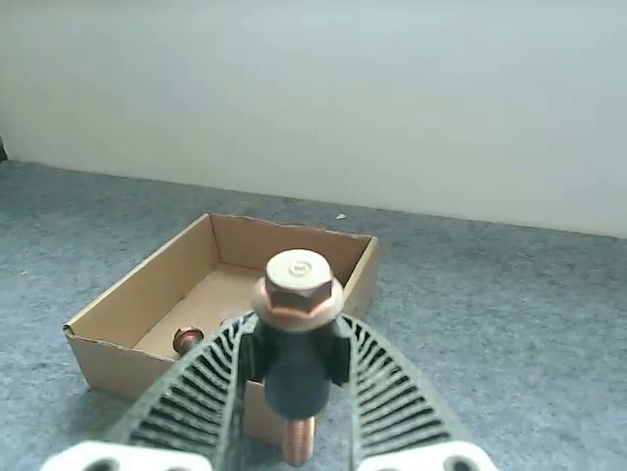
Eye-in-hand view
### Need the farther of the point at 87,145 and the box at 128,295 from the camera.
The point at 87,145.

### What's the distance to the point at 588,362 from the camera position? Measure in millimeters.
286 millimeters.

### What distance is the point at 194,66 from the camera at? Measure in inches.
19.0 inches.

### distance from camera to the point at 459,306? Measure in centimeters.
33.9 centimeters.

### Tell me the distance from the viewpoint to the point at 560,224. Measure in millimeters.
430 millimeters.

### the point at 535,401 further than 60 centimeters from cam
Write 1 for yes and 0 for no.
0

